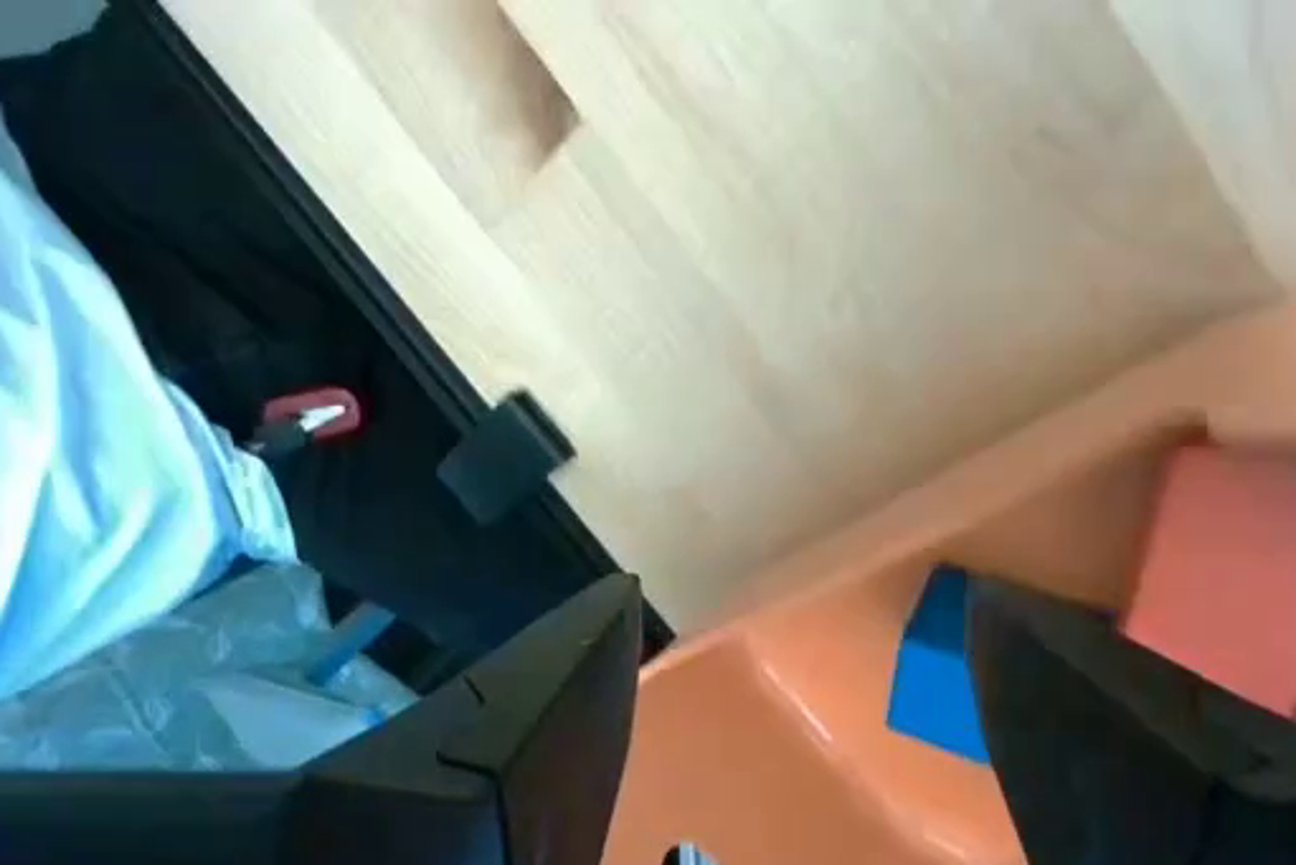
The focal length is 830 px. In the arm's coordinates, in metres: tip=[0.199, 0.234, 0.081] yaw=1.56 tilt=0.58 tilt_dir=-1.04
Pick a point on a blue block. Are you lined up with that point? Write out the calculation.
Blue block: pixel (932, 708)
Where the gripper would land: (978, 336)
Gap right in the picture: about 0.013 m (as if seen from straight overhead; perspective puts the point's pixel left of the landing spot)
Gap up in the picture: about -0.076 m
Picture right, in the arm's axes = (cos(yaw), sin(yaw)) = (cos(1.56), sin(1.56)) = (0.011, 1.000)
Picture up, in the arm's axes = (-sin(yaw), cos(yaw)) = (-1.000, 0.011)
Move = gap right * picture right + gap up * picture up = 0.013 * (0.011, 1.000) + (-0.076) * (-1.000, 0.011) = (0.076, 0.012) m
Goal = tip + move = (0.199, 0.234) + (0.076, 0.012) = (0.275, 0.246) m
Distance to move = sqrt(0.076^2 + 0.012^2) = 0.077 m
Lined up (within 0.02 m)? 0.077 >= 0.02, so no
